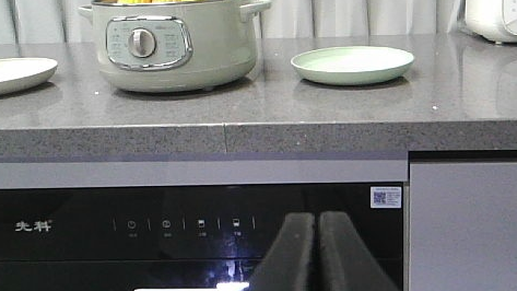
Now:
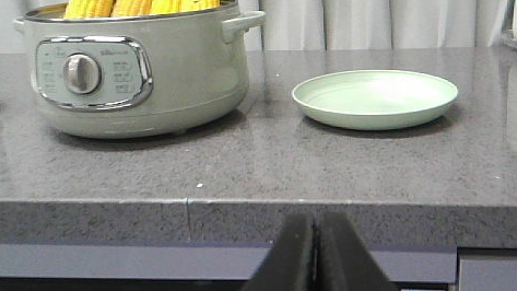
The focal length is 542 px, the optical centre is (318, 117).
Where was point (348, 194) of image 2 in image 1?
[333, 118]
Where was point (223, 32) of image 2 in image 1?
[240, 14]
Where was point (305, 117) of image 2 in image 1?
[301, 79]
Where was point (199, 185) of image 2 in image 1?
[230, 116]
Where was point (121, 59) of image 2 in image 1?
[170, 32]
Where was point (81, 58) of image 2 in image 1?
[142, 31]
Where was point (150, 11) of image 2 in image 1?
[181, 1]
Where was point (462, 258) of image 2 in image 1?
[412, 163]
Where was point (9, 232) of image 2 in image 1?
[99, 150]
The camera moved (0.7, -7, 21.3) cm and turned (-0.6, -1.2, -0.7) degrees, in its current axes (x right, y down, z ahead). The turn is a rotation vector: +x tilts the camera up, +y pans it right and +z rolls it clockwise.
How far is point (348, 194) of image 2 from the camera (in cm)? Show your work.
Same point in image 1: (333, 118)
Lens distortion: small
Corrected for the turn = (333, 118) rotated by (0.6, 1.2, 0.7) degrees = (344, 113)
Shift in y = 113 − 194 = -81 px
Pixels from centre = 113 − 117 = -4 px
Depth = (focal length × move down − pixels from centre × move ahead) ÷ shift = (542 × (-7) − (-4) × 21.3) ÷ (-81) = (-3794 − (-85.2)) ÷ (-81) = -3708.8 ÷ (-81) = 45.8 cm
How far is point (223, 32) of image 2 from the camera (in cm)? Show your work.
Same point in image 1: (240, 14)
Lens distortion: small
Corrected for the turn = (240, 14) rotated by (0.6, 1.2, 0.7) degrees = (253, 8)
Shift in x = 253 − 223 = 30 px
Pixels from centre = 253 − 318 = -65 px
Depth = (focal length × move right − pixels from centre × move ahead) ÷ shift = (542 × 0.7 − (-65) × 21.3) ÷ 30 = (379.4 − (-1384.5)) ÷ 30 = 1763.9 ÷ 30 = 58.8 cm
